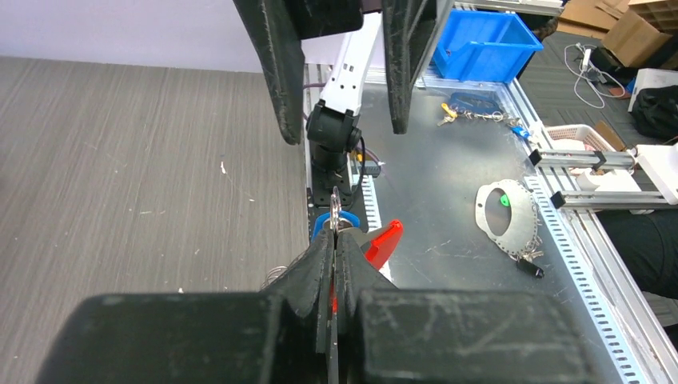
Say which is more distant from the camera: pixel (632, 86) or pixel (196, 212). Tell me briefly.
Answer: Pixel (632, 86) is the farther one.
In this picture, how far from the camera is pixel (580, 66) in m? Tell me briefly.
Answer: The camera is 2.756 meters from pixel (580, 66).
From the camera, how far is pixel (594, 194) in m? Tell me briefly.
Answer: About 0.704 meters.
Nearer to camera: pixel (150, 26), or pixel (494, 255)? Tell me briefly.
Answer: Pixel (494, 255), I think.
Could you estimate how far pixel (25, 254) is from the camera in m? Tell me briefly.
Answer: Around 0.497 meters.
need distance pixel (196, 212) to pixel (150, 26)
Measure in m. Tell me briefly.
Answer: It's about 0.435 meters.
